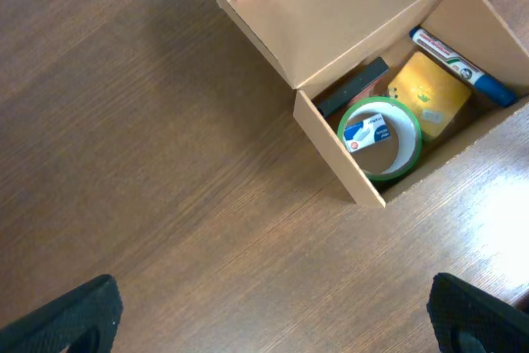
On which side of the gripper's jaws does the marker at column 455, row 63 appear in the photo, left or right? Answer in JSON.

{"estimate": "right"}

Does moving the gripper forward 16 inches result in the fingertips stopping short of the green tape roll at column 410, row 142? Answer in JSON.

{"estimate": false}

is the gripper right of the green tape roll at column 410, row 142? Answer in JSON.

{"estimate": false}

